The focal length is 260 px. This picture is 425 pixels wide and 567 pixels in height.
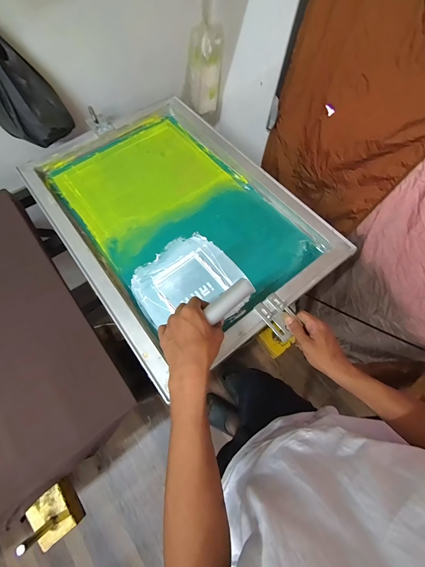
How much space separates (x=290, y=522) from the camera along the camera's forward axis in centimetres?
25.5

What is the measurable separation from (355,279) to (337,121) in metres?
0.43

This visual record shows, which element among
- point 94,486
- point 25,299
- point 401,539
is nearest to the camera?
point 401,539

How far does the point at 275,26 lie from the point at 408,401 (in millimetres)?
857

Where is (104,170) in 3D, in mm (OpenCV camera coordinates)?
(-271, -283, 653)

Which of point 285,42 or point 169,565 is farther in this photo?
point 285,42

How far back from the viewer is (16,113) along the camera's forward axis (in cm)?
59.6

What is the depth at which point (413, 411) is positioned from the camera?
35.8cm

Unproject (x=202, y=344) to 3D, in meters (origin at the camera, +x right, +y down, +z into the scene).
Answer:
(-0.012, 0.077, 0.328)

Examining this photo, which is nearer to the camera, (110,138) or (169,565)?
(169,565)

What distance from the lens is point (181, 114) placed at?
2.390 ft

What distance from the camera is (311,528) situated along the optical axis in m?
0.24

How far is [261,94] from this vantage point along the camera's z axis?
2.583 feet

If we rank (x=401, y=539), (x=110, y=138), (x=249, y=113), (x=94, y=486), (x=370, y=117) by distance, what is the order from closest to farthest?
(x=401, y=539) → (x=370, y=117) → (x=110, y=138) → (x=249, y=113) → (x=94, y=486)

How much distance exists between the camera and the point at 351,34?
523 mm

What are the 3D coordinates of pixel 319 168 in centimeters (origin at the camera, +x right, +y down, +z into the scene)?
(30.3, -32.6, 73.5)

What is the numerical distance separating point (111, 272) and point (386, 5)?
27.64 inches

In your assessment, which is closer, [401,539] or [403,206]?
[401,539]

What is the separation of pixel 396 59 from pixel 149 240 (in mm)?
590

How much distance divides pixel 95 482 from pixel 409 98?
62.82 inches

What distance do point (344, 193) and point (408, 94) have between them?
0.870 ft

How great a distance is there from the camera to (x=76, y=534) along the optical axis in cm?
102.1

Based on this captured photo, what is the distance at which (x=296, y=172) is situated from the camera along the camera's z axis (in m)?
0.84
